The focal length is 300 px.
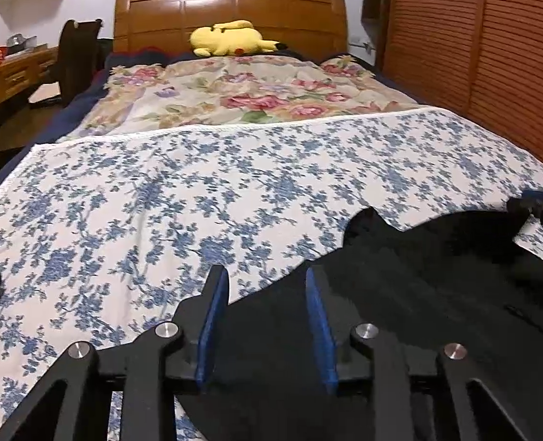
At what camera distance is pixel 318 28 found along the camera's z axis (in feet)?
5.276

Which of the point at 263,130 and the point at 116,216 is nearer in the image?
the point at 116,216

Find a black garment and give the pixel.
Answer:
[444,288]

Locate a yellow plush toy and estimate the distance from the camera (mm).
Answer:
(231, 38), 1379 mm

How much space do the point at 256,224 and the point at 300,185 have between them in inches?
5.44

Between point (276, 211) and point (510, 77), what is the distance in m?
1.020

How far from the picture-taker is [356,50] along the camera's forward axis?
5.871ft

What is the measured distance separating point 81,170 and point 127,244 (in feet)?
0.936

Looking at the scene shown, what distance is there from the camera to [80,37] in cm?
87.5

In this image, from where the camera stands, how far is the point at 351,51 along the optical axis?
1.780 meters

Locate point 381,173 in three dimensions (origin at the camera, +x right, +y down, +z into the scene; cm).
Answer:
(22.2, -9.4, 56.8)

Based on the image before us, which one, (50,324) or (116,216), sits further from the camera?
(116,216)

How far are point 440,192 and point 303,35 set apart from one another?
1.550 meters

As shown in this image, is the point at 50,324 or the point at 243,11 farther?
the point at 243,11

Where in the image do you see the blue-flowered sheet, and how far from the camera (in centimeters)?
(188, 206), 44.5 centimeters

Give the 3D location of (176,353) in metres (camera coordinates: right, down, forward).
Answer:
(-0.026, 0.037, 0.073)

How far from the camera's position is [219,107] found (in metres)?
0.854

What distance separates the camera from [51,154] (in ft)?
1.869

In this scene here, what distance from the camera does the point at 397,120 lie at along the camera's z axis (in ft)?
2.578

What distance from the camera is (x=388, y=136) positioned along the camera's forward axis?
70.5 centimetres
